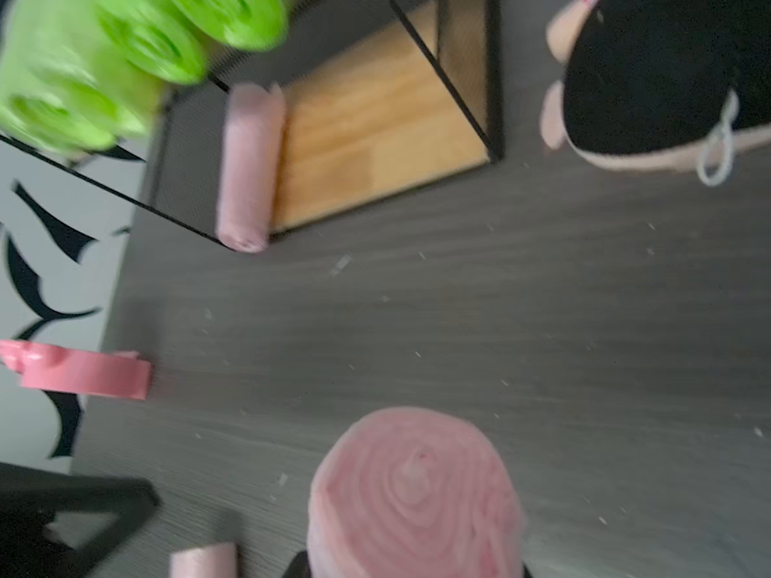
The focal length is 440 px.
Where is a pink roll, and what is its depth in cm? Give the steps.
Position in the image: (418, 518)
Edge pixels: (309, 558), (521, 558)
Apparent size = 521 - 309 = 212 px
Real size ≈ 3.6 cm
Distance from the camera = focal length * real size / apparent size = 440 * 3.6 / 212 = 7.5 cm
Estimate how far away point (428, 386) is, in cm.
30.0
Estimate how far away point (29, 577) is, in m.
0.191
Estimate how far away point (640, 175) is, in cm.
25.2
